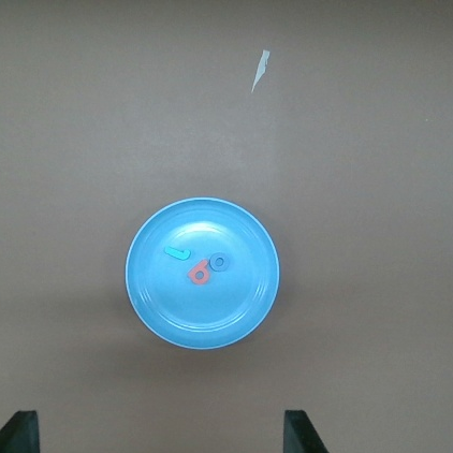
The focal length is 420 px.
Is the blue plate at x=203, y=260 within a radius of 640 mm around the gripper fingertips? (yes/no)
Yes
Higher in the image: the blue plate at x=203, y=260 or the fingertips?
The blue plate at x=203, y=260
